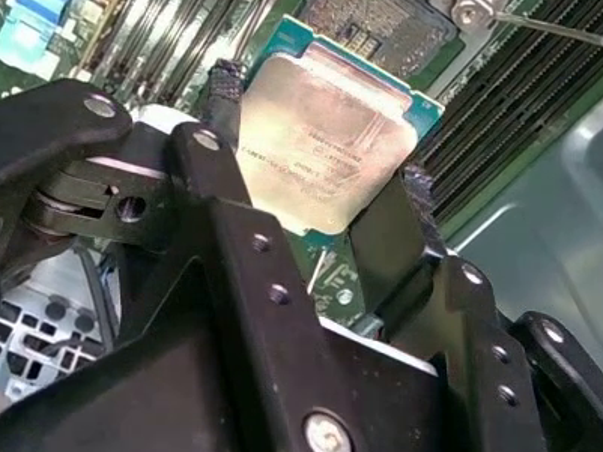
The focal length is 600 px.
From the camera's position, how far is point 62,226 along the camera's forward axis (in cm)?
9.9

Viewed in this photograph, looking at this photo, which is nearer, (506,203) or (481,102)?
(481,102)

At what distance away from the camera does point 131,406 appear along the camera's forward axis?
0.062 metres

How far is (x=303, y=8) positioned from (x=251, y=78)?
82mm

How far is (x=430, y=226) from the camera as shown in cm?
13.7

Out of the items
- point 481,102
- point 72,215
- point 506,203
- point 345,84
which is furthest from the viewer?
point 506,203

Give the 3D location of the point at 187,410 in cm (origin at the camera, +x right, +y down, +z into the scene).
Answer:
(-1.2, 2.0, 6.5)

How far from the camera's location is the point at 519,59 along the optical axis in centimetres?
22.0

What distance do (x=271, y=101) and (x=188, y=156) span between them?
4.0 centimetres

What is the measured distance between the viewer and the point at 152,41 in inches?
8.20

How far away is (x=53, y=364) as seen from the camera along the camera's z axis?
11.66 inches

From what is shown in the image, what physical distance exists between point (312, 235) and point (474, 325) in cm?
6.8

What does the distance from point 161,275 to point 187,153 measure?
22 mm

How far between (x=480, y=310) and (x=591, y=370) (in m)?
0.023

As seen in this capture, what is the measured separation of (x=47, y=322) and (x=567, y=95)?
0.867 ft

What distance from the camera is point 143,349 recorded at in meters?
0.070

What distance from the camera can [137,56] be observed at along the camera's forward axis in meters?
0.211

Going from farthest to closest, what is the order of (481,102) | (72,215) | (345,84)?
(481,102) > (345,84) > (72,215)

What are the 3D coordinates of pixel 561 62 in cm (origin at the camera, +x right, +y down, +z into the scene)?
(9.4, -6.0, 21.9)

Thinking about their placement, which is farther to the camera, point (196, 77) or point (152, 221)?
point (196, 77)

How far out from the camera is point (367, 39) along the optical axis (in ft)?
0.694

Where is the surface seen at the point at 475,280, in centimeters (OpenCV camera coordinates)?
(3.5, 1.1, 12.3)

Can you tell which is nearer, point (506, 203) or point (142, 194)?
point (142, 194)
